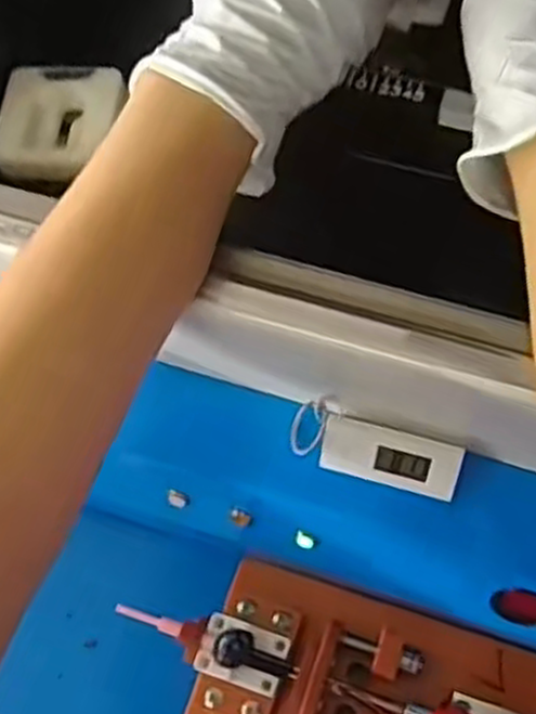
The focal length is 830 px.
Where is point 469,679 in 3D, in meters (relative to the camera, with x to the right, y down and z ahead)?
(0.091, 0.146, 0.365)

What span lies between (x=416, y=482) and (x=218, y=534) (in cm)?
9.4

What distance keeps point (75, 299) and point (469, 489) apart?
6.85 inches

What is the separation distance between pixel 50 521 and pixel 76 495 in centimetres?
1.3

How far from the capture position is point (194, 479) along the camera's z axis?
366 millimetres

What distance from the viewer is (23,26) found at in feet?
1.230

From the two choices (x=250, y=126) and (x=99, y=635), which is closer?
(x=250, y=126)

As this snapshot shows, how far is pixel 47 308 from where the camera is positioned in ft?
0.868

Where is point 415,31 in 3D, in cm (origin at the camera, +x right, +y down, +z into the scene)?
(6.6, -14.4, 36.8)

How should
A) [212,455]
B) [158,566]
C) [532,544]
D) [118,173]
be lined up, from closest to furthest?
1. [118,173]
2. [532,544]
3. [212,455]
4. [158,566]

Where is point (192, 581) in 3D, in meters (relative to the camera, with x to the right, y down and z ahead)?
(-0.037, 0.109, 0.402)

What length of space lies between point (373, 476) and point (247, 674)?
0.338ft

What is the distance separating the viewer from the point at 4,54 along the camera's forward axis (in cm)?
36.5

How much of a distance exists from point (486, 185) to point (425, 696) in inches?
8.67

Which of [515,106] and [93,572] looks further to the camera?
[93,572]

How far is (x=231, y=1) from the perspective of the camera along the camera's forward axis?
29.6 cm

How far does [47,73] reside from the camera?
14.61 inches

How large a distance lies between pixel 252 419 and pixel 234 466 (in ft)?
0.074

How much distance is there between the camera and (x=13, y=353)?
0.854 feet

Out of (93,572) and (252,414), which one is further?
(93,572)

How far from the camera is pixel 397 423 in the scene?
338 millimetres

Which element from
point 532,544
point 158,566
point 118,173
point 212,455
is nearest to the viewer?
point 118,173

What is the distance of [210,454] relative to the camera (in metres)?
0.363
